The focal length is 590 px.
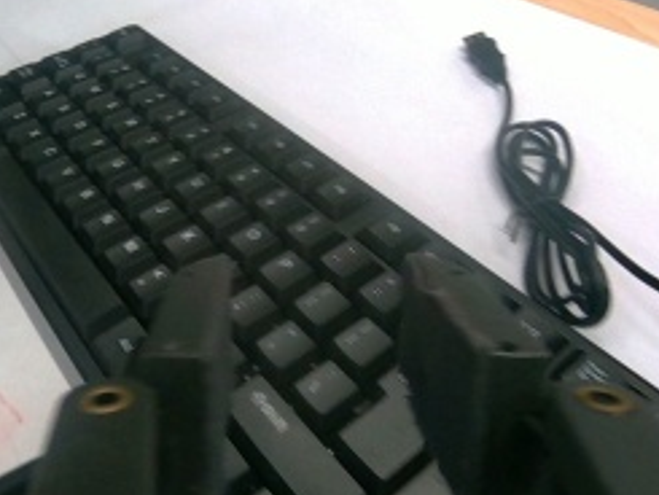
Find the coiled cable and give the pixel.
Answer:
(544, 219)

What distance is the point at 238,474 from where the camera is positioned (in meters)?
0.149

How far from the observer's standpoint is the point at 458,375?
80 millimetres

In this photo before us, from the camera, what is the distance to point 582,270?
0.672 ft

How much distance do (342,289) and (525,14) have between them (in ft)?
0.929

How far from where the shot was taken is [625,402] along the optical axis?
7.2 cm

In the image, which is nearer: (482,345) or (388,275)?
(482,345)

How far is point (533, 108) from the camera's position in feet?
1.040

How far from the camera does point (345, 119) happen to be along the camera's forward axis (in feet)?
0.994

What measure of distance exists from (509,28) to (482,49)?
52 mm

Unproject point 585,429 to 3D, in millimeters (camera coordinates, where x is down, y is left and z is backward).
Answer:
(20, -28, -66)

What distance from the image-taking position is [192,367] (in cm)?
7.2

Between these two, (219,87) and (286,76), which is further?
(286,76)

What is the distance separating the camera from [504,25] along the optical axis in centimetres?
38.3

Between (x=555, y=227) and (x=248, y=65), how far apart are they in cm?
19.7

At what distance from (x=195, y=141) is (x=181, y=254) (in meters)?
0.068

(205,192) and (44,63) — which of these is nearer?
(205,192)

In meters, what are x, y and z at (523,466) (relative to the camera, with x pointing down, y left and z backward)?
(0.028, -0.025, -0.077)
